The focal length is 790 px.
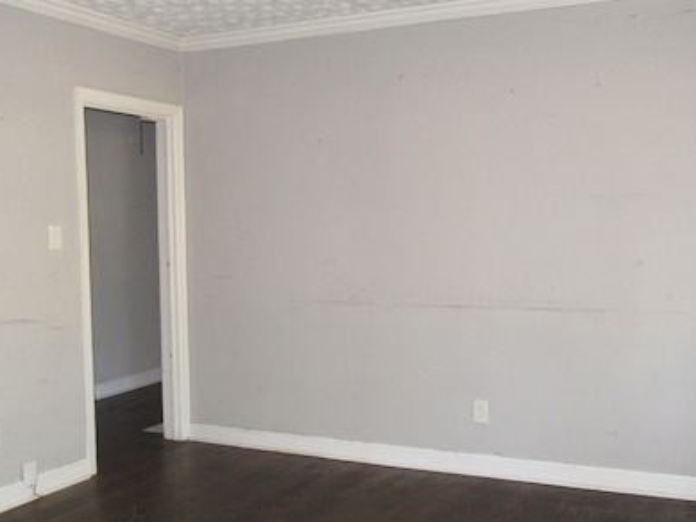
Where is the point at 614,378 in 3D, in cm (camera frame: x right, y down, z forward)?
(132, 58, 387)

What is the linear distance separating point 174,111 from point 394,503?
2644 millimetres

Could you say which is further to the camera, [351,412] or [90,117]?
[90,117]

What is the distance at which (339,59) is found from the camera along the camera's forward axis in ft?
14.6

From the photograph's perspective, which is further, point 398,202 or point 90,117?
point 90,117

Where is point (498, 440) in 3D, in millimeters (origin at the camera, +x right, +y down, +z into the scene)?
(795, 952, 4129)

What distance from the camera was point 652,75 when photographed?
3.77 m

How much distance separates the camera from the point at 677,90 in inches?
147

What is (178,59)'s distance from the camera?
15.9ft

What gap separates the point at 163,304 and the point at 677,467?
303cm

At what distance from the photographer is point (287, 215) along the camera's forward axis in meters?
4.62

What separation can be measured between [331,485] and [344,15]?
2507mm

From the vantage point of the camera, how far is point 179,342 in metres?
4.88

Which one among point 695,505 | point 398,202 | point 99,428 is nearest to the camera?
point 695,505

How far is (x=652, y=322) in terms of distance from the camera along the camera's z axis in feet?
12.4

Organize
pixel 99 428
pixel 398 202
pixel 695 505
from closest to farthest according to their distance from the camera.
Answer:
1. pixel 695 505
2. pixel 398 202
3. pixel 99 428

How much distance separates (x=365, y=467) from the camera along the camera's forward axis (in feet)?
14.3

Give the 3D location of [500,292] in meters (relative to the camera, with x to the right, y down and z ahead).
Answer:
(0.79, 0.16, 4.10)

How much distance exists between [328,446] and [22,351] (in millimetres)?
1760

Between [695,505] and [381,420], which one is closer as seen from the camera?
[695,505]

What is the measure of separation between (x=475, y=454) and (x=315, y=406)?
0.97 metres

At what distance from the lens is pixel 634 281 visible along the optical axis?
3819 mm

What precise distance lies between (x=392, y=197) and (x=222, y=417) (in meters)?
1.74
